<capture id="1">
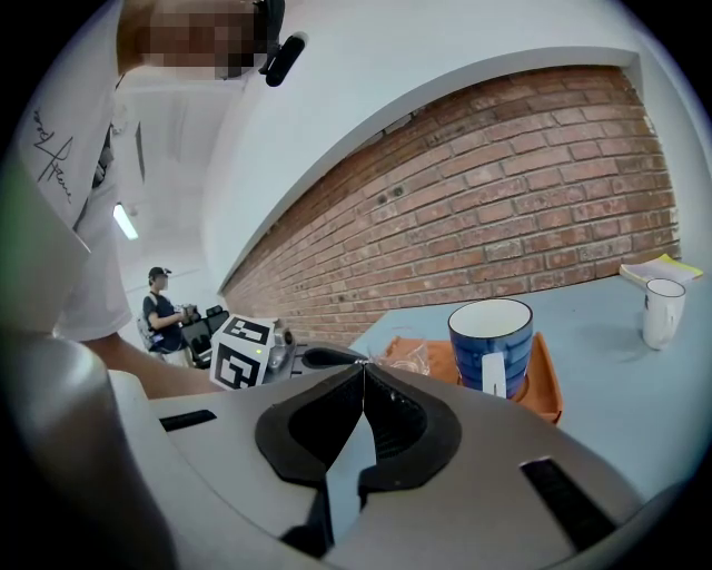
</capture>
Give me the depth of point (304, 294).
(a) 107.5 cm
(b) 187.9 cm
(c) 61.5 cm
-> a
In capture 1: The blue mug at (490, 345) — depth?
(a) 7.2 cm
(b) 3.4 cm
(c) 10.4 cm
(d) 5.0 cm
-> c
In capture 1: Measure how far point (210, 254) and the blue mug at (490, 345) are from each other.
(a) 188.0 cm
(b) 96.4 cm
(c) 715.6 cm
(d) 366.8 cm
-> d
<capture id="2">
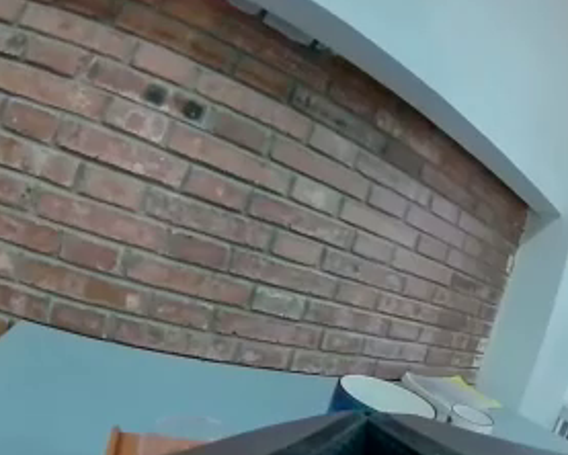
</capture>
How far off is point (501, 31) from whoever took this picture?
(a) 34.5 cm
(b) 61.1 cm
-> b
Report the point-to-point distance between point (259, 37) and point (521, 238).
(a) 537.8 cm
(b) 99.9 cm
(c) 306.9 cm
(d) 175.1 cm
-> b
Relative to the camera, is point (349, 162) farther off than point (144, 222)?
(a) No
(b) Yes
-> b
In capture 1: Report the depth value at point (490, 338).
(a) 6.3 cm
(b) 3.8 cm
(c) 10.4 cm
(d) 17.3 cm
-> c
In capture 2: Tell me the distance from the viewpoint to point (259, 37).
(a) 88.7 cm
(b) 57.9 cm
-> b
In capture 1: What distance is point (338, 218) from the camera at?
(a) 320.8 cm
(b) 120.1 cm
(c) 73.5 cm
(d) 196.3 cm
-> c
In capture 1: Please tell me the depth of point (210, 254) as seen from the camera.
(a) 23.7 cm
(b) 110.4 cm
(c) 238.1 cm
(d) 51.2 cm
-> c
